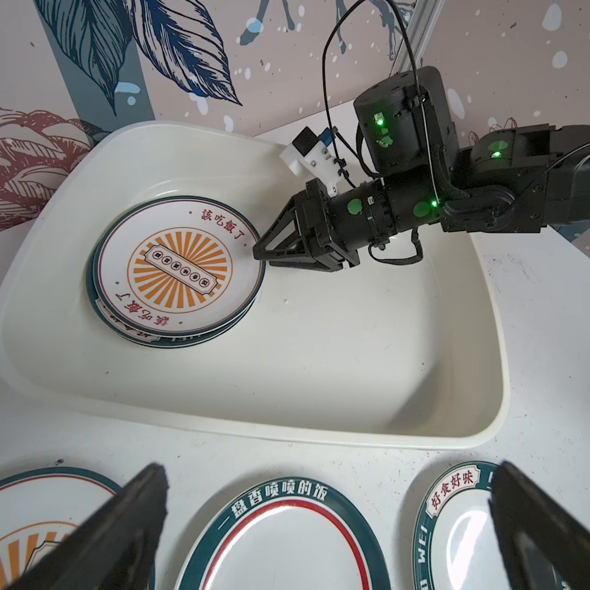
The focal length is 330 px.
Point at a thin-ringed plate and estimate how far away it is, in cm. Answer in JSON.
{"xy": [288, 535], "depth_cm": 29.7}
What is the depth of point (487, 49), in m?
0.64
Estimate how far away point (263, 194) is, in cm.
47.3
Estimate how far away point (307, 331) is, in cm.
40.6
